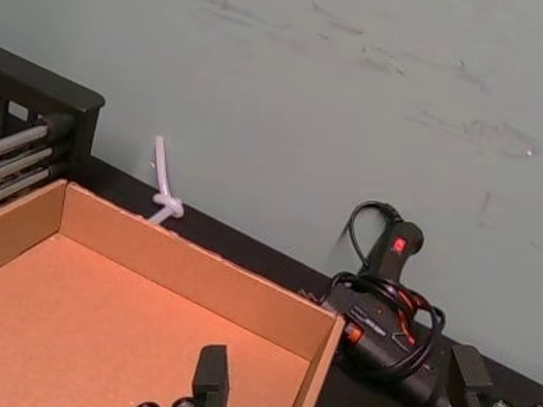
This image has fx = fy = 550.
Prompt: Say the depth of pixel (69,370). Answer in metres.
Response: 0.286 m.

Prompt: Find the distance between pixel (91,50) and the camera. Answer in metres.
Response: 0.452 m.

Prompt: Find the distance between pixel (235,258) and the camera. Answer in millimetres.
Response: 413 mm.

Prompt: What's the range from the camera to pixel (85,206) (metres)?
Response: 0.360 m.

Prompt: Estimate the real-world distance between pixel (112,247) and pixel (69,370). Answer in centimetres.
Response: 9.6 cm.

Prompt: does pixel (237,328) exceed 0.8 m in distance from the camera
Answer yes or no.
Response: No.

